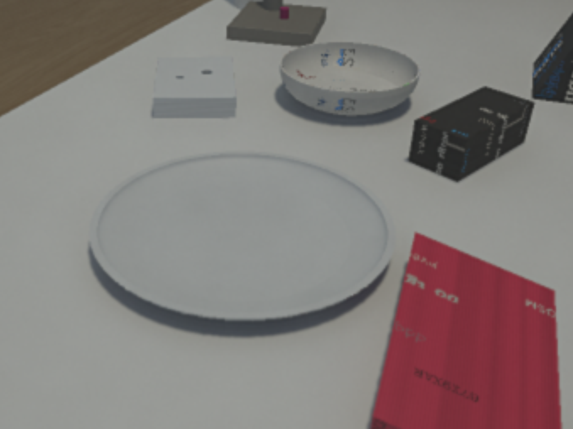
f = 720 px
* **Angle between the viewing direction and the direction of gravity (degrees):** 58
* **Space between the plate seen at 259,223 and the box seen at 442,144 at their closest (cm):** 5.4
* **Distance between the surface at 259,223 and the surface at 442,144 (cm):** 11.9
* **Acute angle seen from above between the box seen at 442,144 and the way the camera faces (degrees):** 42
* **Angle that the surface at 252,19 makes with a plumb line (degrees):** 89
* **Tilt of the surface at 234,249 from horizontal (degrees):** 0
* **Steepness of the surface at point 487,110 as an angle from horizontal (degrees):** 0
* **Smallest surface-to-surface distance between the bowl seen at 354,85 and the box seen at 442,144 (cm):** 3.7
